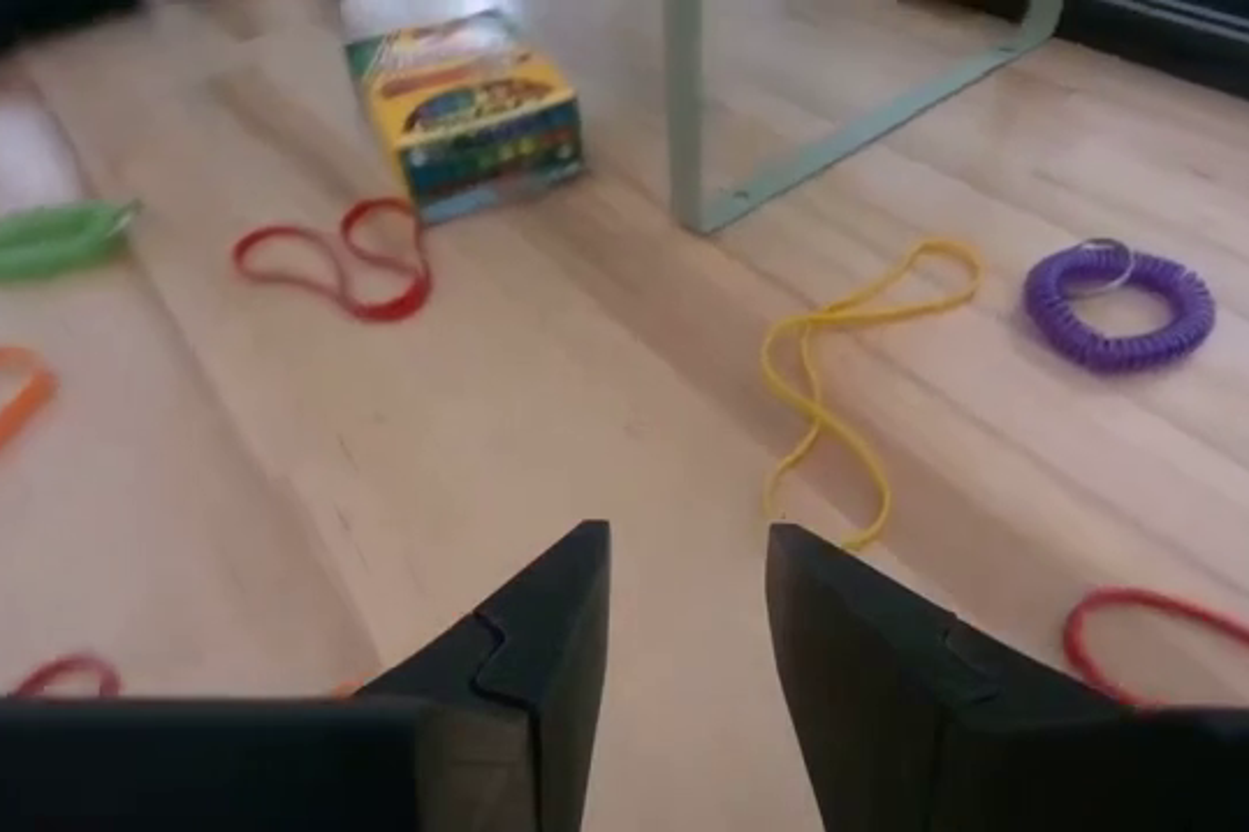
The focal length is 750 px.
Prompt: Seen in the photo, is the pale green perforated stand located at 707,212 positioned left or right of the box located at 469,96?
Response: right

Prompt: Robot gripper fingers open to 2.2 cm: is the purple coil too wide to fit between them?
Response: Yes

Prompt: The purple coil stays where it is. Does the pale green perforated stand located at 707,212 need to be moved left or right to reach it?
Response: right

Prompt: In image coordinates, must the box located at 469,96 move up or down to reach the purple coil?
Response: down

